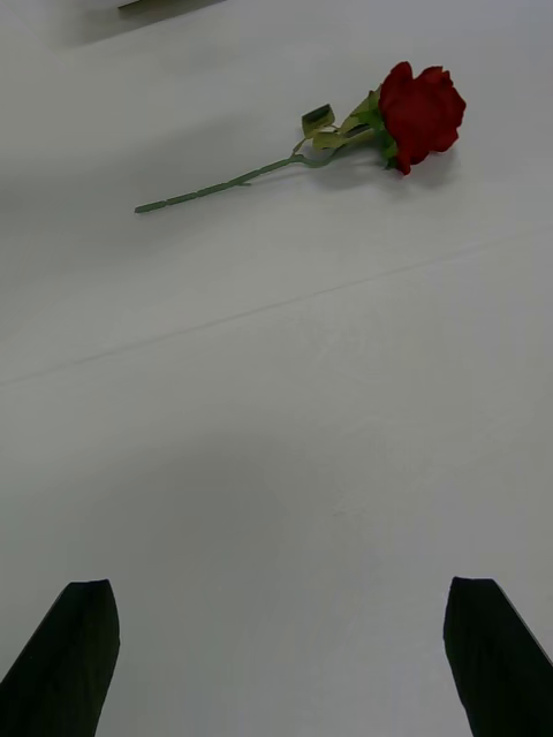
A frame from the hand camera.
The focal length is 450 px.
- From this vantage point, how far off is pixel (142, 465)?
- It's roughly 13.8 in from the lens.
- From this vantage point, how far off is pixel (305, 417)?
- It's roughly 13.6 in from the lens.
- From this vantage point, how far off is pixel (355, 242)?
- It's roughly 15.7 in from the lens.
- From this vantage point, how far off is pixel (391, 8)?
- It's roughly 20.2 in from the lens.
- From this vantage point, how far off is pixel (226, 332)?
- It's roughly 15.1 in from the lens.
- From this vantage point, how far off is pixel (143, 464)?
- It's roughly 13.8 in from the lens.
